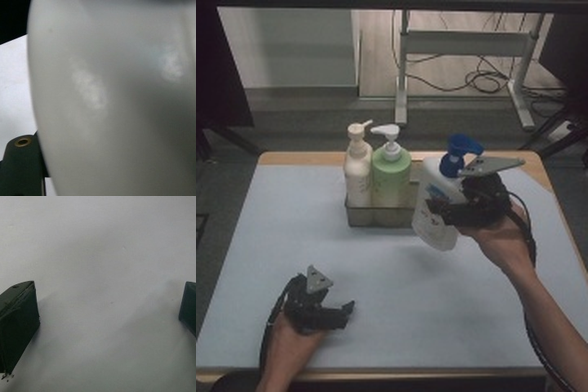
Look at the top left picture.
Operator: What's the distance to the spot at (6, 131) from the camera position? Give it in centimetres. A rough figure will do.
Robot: 32 centimetres
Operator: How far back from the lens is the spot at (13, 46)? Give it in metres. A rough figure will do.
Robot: 0.48 metres
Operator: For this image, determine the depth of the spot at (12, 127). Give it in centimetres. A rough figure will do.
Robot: 33 centimetres
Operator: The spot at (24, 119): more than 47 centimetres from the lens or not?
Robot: nope
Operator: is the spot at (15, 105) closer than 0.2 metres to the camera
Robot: nope
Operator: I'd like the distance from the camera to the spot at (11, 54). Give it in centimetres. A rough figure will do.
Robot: 46 centimetres
